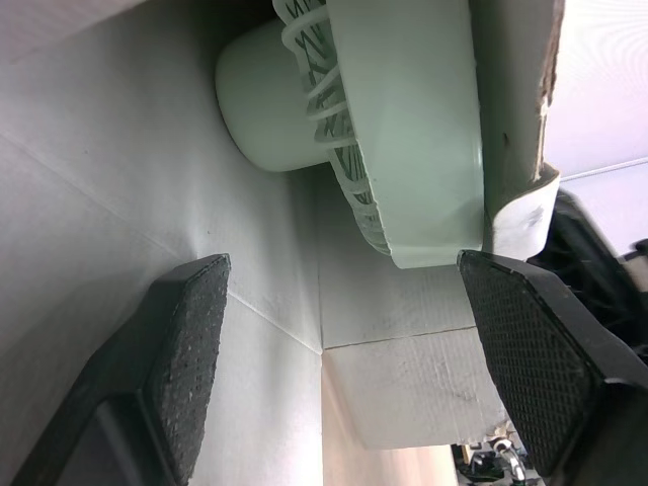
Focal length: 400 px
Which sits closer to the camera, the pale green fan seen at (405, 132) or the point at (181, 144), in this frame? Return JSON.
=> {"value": "pale green fan seen at (405, 132)"}
